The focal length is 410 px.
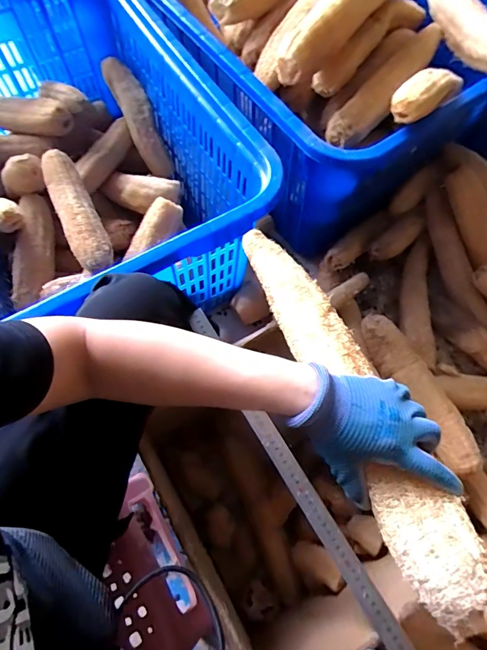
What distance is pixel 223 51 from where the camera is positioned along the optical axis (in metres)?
0.74

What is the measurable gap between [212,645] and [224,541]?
6.65 inches

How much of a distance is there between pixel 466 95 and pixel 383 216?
12.28 inches

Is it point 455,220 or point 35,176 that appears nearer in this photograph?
point 35,176

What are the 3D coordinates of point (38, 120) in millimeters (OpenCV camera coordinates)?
(-441, -439, 877)

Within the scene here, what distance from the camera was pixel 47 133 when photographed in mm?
883

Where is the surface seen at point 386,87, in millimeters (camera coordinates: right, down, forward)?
(252, -418, 718)

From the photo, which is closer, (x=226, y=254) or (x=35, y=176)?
(x=226, y=254)

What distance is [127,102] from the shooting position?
3.037ft

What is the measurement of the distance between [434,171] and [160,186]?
2.075ft

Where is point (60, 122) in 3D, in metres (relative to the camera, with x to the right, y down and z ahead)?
(-0.385, -0.427, 0.860)

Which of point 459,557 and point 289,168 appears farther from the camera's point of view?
point 289,168

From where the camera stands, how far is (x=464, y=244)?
926 millimetres

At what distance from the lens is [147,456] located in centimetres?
55.7

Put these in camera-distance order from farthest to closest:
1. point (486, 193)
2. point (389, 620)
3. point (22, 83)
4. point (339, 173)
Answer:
point (22, 83)
point (486, 193)
point (339, 173)
point (389, 620)

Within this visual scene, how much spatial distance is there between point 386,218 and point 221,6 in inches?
22.25

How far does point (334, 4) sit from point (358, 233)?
0.45m

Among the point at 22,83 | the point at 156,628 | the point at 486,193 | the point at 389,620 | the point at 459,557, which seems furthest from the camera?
the point at 22,83

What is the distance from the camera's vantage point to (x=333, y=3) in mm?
675

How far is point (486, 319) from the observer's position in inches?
36.24

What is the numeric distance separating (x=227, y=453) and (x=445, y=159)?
0.82 metres

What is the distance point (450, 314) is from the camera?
3.035 ft

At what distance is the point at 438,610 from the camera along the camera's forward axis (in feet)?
1.03
